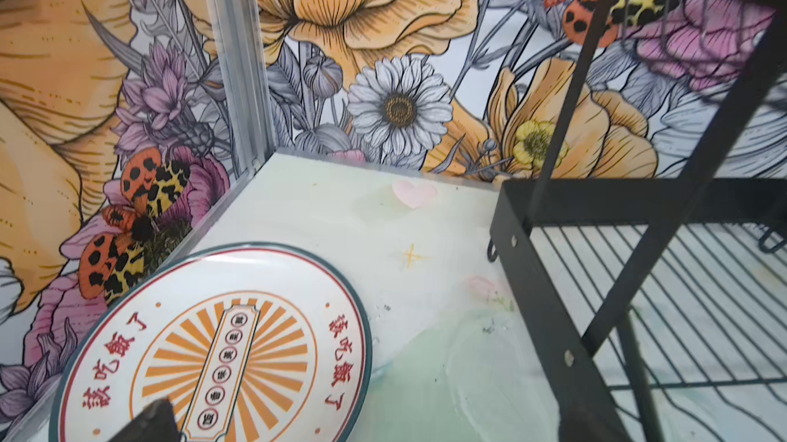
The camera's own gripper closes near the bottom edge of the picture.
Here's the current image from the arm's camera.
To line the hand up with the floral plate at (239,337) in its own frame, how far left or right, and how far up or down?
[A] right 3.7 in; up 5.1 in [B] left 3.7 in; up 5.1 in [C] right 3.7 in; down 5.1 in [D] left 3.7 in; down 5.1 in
D
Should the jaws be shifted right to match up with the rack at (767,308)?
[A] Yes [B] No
A
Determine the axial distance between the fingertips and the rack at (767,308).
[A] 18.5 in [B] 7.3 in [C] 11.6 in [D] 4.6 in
B
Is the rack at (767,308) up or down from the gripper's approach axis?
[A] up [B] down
B
